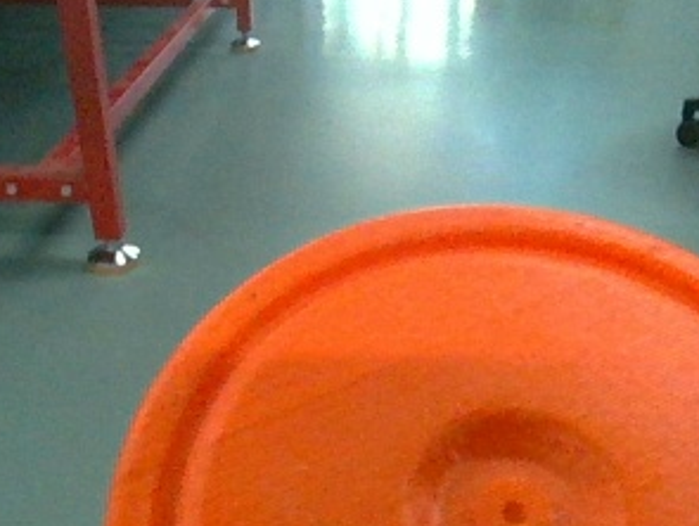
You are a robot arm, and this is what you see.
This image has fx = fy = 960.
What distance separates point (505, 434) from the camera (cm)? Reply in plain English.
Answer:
Around 6.2 centimeters.
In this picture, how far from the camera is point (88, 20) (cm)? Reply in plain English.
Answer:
129.7 centimeters or so.
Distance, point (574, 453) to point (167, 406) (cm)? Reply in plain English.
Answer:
2.7 centimeters
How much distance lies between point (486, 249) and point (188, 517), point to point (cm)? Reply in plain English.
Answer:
About 2.7 centimeters, straight-line.
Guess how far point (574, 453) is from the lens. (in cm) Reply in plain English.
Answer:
6.2 centimeters, roughly.
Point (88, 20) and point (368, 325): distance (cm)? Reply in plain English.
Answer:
Best guess: 132.1 centimeters.
